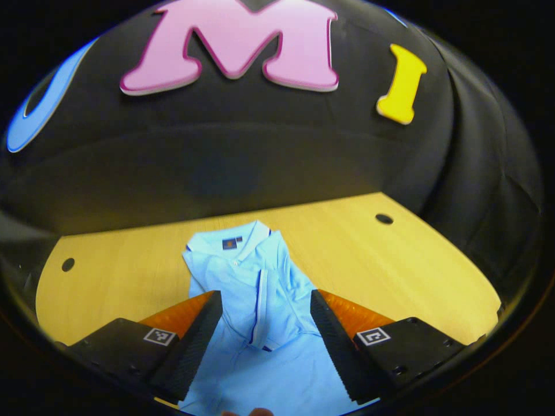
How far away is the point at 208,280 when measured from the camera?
0.738 feet

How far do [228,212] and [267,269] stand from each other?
190mm

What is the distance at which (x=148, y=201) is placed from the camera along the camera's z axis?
293 mm

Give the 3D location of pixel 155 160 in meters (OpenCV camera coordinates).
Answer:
(-0.192, -0.087, 0.240)

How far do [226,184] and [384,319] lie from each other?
0.325 meters

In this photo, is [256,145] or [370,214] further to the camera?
[370,214]

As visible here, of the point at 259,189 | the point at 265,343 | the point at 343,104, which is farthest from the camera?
the point at 259,189

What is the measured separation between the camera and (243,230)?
12.89 inches

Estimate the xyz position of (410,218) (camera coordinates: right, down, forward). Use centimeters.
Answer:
(35.7, 2.8, 40.4)

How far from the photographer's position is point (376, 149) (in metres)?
0.389

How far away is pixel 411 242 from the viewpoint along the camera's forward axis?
1.053 ft

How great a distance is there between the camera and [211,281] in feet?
0.735

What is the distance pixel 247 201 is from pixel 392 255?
320 millimetres

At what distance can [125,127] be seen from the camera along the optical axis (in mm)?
174

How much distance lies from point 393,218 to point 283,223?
283 millimetres

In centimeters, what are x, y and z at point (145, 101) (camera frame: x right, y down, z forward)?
(-17.6, -16.8, 16.4)

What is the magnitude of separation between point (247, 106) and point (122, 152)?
21.0cm

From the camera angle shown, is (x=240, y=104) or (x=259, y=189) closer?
(x=240, y=104)

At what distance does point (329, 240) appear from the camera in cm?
33.3

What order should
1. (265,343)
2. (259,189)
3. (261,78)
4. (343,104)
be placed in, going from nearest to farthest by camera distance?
(265,343) → (261,78) → (343,104) → (259,189)

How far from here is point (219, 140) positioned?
10.23 inches

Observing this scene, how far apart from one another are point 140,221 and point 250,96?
344 millimetres

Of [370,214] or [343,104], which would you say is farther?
[370,214]
